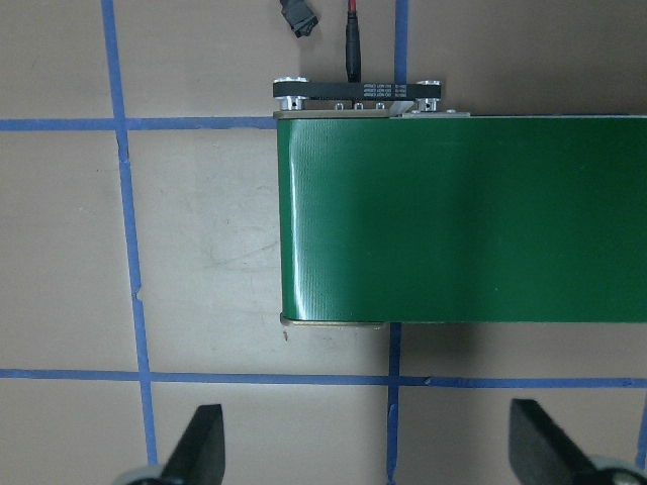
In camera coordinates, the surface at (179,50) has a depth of 38.7 centimeters.
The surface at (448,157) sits 32.8 centimeters from the camera.
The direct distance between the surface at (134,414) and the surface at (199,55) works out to 34.6 centimeters.
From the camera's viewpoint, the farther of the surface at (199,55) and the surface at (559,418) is the surface at (559,418).
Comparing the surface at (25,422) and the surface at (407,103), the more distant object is the surface at (25,422).
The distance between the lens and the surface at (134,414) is 46.6 centimeters.
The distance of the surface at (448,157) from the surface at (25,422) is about 48.1 centimeters.
